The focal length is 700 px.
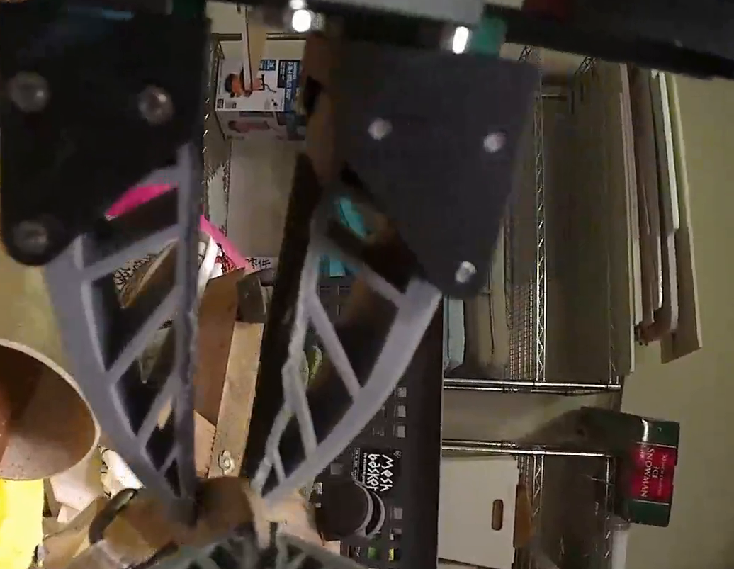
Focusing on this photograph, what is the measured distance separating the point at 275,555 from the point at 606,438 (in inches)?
96.03

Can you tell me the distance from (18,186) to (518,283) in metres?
2.419

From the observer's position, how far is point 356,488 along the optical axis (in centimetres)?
53.3

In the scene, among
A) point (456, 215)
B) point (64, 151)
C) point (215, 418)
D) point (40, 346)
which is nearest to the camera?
point (64, 151)

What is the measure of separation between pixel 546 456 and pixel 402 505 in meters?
1.612

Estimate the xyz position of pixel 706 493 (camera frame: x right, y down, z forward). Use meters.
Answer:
(1.279, 0.758, 2.558)

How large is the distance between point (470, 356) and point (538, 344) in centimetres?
23.5

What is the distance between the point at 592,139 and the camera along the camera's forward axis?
2574 millimetres

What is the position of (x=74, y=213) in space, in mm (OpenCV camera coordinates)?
(-43, -11, 99)

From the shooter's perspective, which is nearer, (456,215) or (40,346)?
(456,215)

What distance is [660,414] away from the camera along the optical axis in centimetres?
260.0

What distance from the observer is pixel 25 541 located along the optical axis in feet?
1.098

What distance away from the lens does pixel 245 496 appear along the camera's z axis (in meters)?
0.125

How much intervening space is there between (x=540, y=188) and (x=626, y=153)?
32.5 cm

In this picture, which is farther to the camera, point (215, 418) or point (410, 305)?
point (215, 418)

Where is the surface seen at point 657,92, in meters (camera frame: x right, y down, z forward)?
(0.938, -0.624, 2.298)

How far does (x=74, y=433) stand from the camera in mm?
244

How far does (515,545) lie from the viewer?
7.153 feet

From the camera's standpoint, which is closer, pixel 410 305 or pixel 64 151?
pixel 64 151

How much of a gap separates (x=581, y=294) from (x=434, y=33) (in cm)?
250.5

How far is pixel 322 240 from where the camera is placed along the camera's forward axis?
0.407 ft

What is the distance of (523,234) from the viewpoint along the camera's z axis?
250.0cm

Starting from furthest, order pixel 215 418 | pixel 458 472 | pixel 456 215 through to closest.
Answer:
pixel 458 472
pixel 215 418
pixel 456 215
